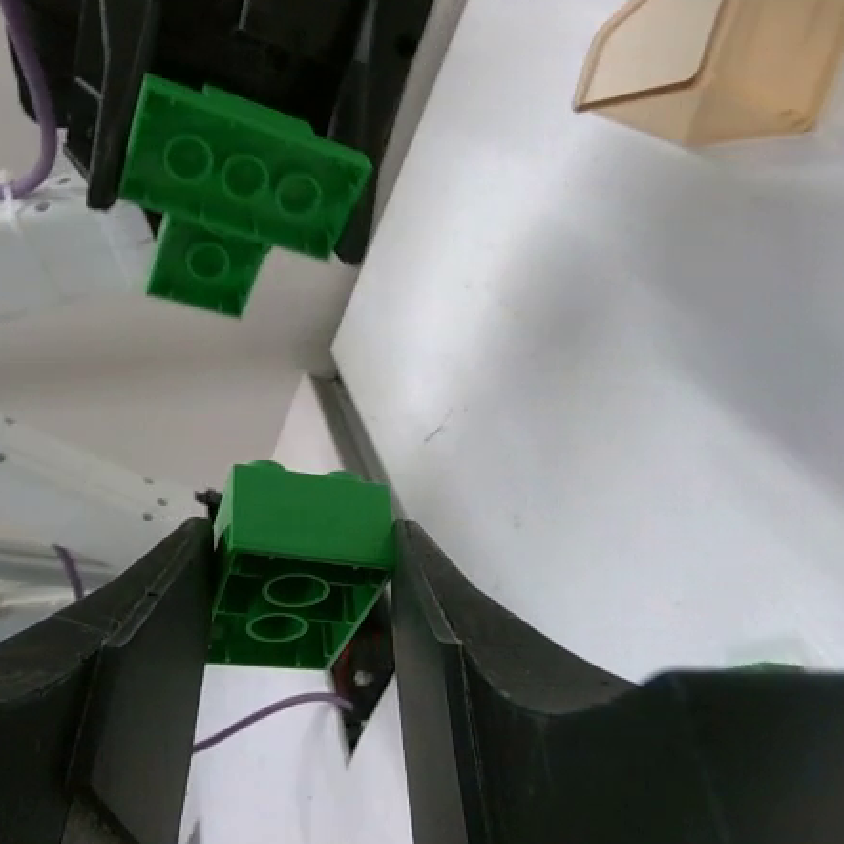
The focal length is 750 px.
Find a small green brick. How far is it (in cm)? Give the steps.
Location: (214, 159)
Opposite edges: (131, 131), (354, 205)
Size in the image = sqrt((354 - 131)**2 + (205 - 131)**2) = 235 px
Real size ~ 6.0 cm
Distance from the camera = focal length * real size / size in the image = 750 * 6.0 / 235 = 19.1 cm
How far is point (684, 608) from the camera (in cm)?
31.2
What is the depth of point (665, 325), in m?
0.353
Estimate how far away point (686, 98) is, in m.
0.288
